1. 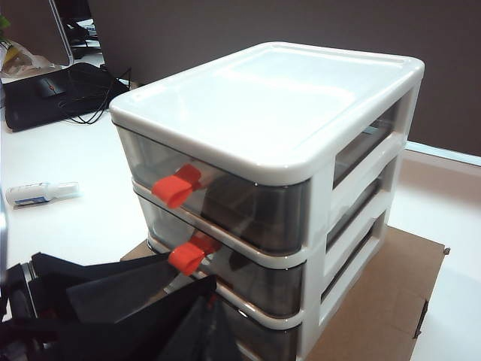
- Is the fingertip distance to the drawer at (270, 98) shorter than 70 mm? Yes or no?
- no
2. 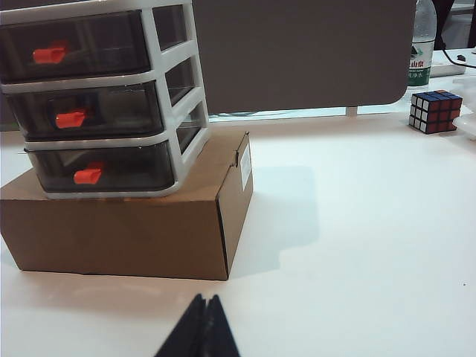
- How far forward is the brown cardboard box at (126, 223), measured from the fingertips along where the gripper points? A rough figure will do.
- about 183 mm
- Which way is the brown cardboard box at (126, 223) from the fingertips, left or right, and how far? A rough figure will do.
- left: 103 mm
